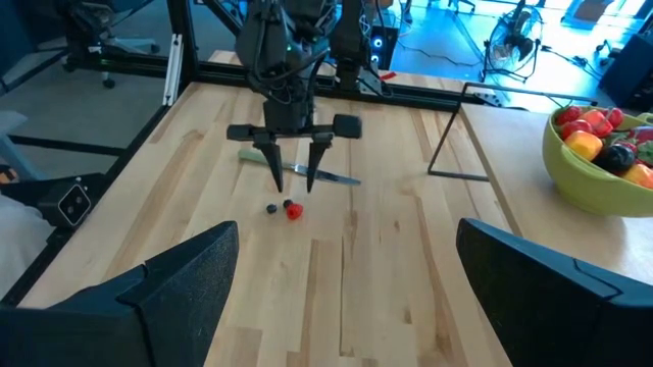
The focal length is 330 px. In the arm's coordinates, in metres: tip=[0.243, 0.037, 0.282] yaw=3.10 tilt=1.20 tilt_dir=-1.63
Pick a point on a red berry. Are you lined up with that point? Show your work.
Red berry: pixel (569, 115)
Where the gripper would land if it went straight down: below the picture
Gap right in the picture: about 0.265 m
Gap up in the picture: about 0.250 m
Picture right, in the arm's axes = (cos(yaw), sin(yaw)) = (cos(3.10), sin(3.10)) = (-0.999, 0.042)
Picture up, in the arm's axes = (-sin(yaw), cos(yaw)) = (-0.042, -0.999)
Move = gap right * picture right + gap up * picture up = 0.265 * (-0.999, 0.042) + 0.250 * (-0.042, -0.999) = (-0.275, -0.239) m
Goal = tip + move = (0.243, 0.037) + (-0.275, -0.239) = (-0.032, -0.202) m
Distance to move = sqrt((-0.275)^2 + (-0.239)^2) = 0.364 m
Lined up (within 0.02 m)? 0.364 >= 0.02, so no
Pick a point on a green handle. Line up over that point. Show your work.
Green handle: pixel (584, 166)
Where the gripper would land if it went straight down: below the picture
Gap right in the picture: about 0.229 m
Gap up in the picture: about 0.163 m
Picture right, in the arm's axes = (cos(yaw), sin(yaw)) = (cos(3.10), sin(3.10)) = (-0.999, 0.042)
Picture up, in the arm's axes = (-sin(yaw), cos(yaw)) = (-0.042, -0.999)
Move = gap right * picture right + gap up * picture up = 0.229 * (-0.999, 0.042) + 0.163 * (-0.042, -0.999) = (-0.236, -0.153) m
Goal = tip + move = (0.243, 0.037) + (-0.236, -0.153) = (0.007, -0.116) m
Distance to move = sqrt((-0.236)^2 + (-0.153)^2) = 0.281 m
Lined up before moving (within 0.02 m)? 0.281 >= 0.02, so no
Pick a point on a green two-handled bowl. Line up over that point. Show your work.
Green two-handled bowl: pixel (606, 195)
Where the gripper would land if it went straight down: below the picture
Gap right in the picture: about 0.253 m
Gap up in the picture: about 0.147 m
Picture right, in the arm's axes = (cos(yaw), sin(yaw)) = (cos(3.10), sin(3.10)) = (-0.999, 0.042)
Picture up, in the arm's axes = (-sin(yaw), cos(yaw)) = (-0.042, -0.999)
Move = gap right * picture right + gap up * picture up = 0.253 * (-0.999, 0.042) + 0.147 * (-0.042, -0.999) = (-0.259, -0.136) m
Goal = tip + move = (0.243, 0.037) + (-0.259, -0.136) = (-0.016, -0.099) m
Distance to move = sqrt((-0.259)^2 + (-0.136)^2) = 0.293 m
Lined up before moving (within 0.02 m)? 0.293 >= 0.02, so no
